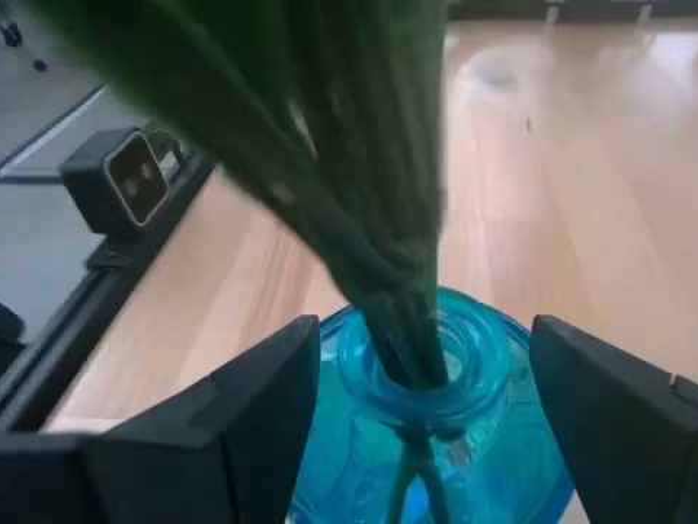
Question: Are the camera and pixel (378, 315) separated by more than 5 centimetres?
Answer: yes

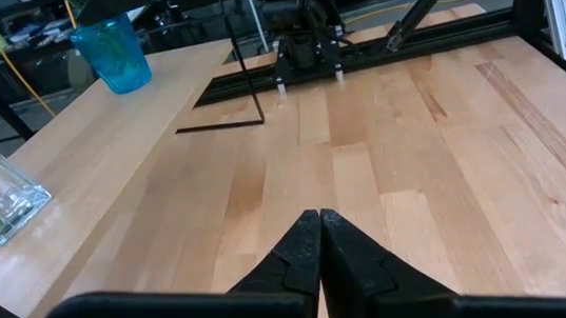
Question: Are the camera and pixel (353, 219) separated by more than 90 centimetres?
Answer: no

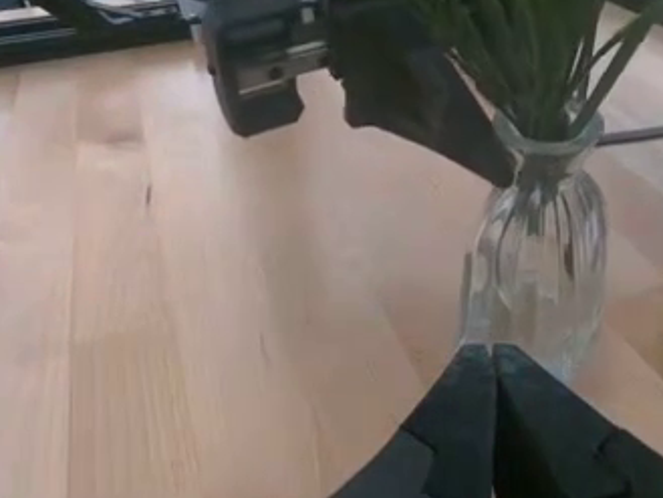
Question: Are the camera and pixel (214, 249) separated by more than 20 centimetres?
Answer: yes

